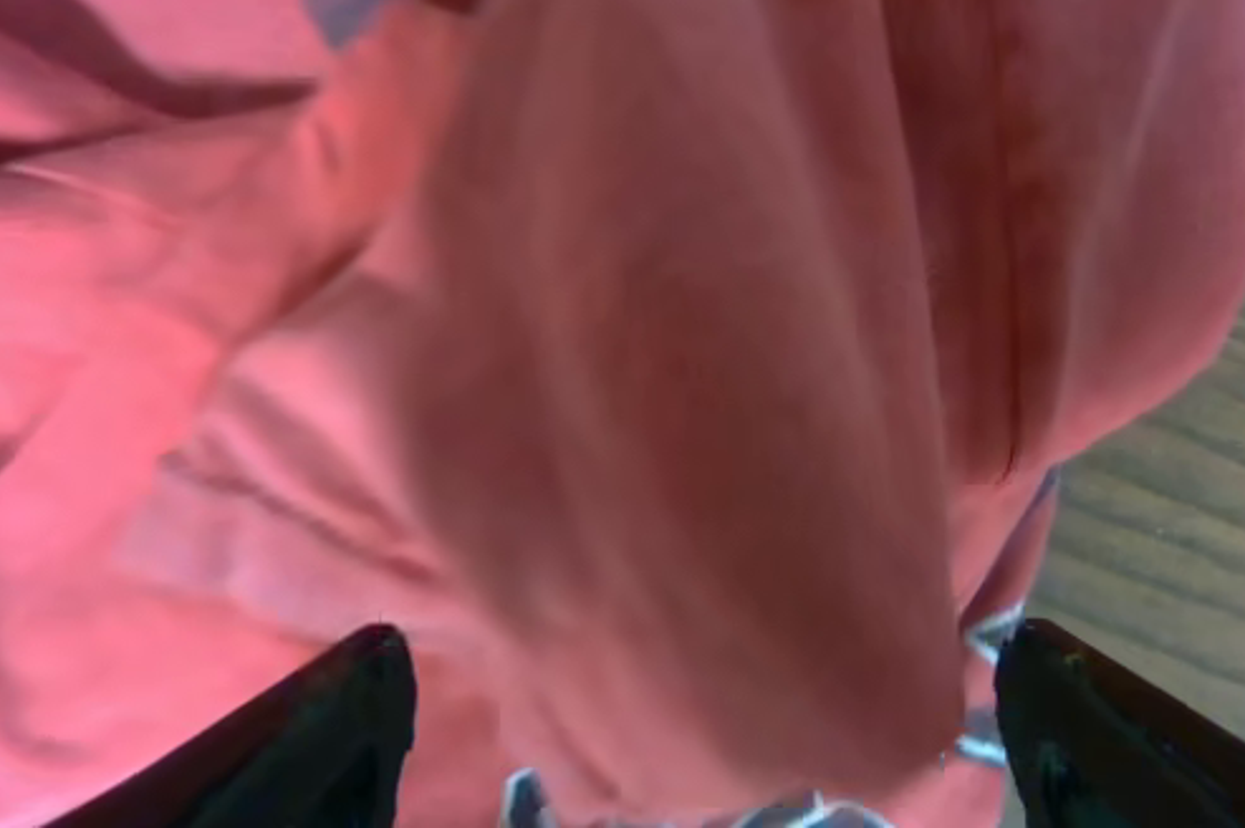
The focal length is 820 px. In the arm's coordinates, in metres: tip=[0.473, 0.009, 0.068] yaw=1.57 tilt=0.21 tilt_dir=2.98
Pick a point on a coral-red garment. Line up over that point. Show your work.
Coral-red garment: pixel (435, 344)
Going straight down, the gripper lands at: (692, 478)
Error right in the image ≈ -0.040 m
Error up in the image ≈ 0.030 m
Image right, in the arm's axes = (cos(yaw), sin(yaw)) = (cos(1.57), sin(1.57)) = (0.001, 1.000)
Image up, in the arm's axes = (-sin(yaw), cos(yaw)) = (-1.000, 0.001)
Move = error right × image right + error up × image up = -0.040 × (0.001, 1.000) + 0.030 × (-1.000, 0.001) = (-0.030, -0.040) m
New position = tip + move = (0.473, 0.009) + (-0.030, -0.040) = (0.443, -0.031) m
Distance to move = √((-0.030)² + (-0.040)²) = 0.050 m
Lined up before moving (within 0.02 m)? 0.050 ≥ 0.02, so no
